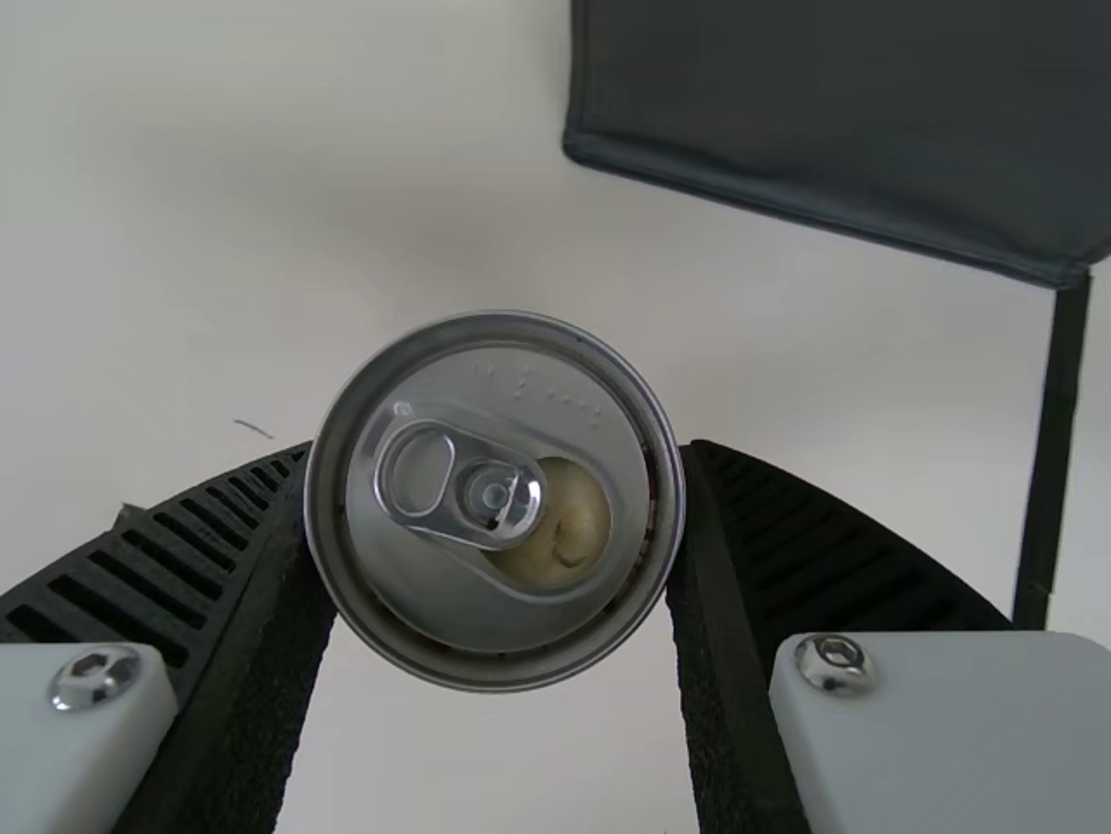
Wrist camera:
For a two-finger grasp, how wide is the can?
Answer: 2.1in
